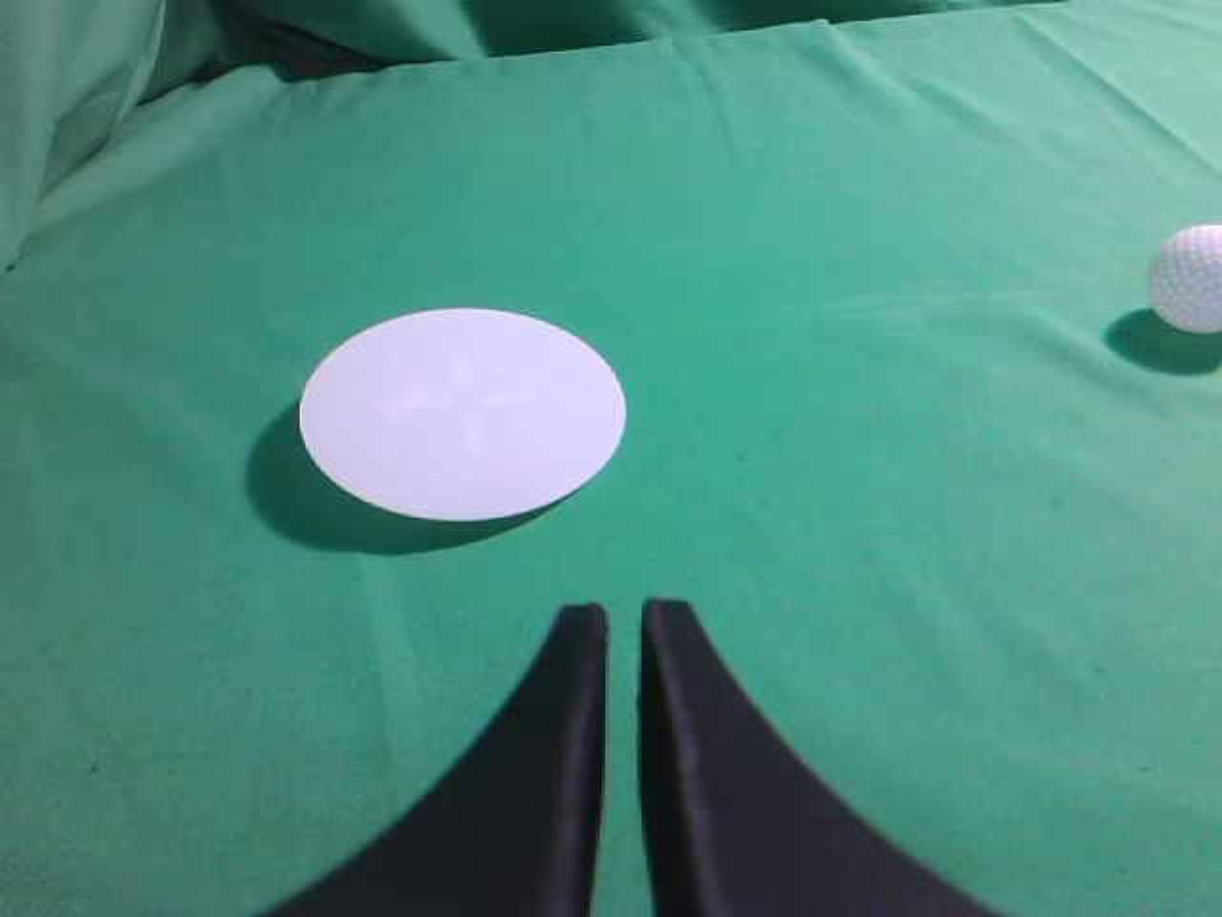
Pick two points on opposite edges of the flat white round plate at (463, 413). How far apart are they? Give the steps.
Real span ≈ 11.7 cm
Edges: (300, 414), (625, 414)
Apparent span = 625 − 300 = 325 px
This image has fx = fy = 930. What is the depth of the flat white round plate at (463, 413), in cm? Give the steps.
Distance from the camera = focal length × real span ÷ apparent span = 930 × 11.7 ÷ 325 = 33.5 cm
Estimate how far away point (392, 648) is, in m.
0.270
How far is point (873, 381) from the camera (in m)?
0.355
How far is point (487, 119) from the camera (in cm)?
56.6
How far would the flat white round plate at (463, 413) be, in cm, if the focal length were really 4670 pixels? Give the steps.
Distance from the camera = focal length × real span ÷ apparent span = 4670 × 11.7 ÷ 325 = 168.1 cm
